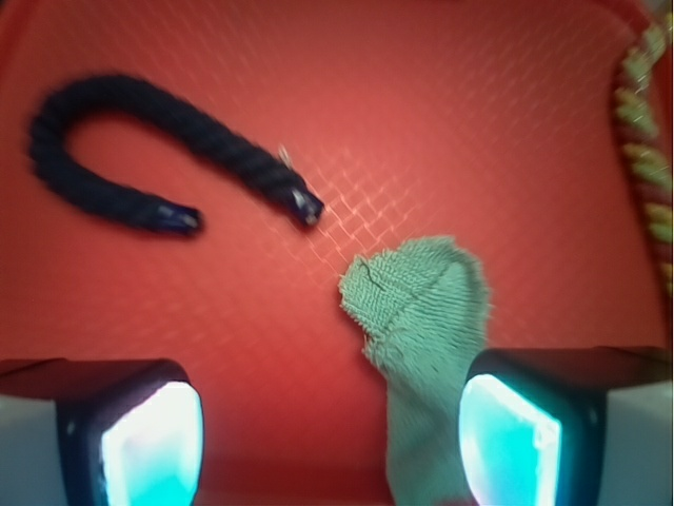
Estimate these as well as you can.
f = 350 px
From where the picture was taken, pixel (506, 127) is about 17.6 cm away.
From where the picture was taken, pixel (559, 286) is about 16.7 cm away.
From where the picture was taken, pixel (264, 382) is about 15.1 cm away.
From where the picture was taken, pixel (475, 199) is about 16.9 cm away.
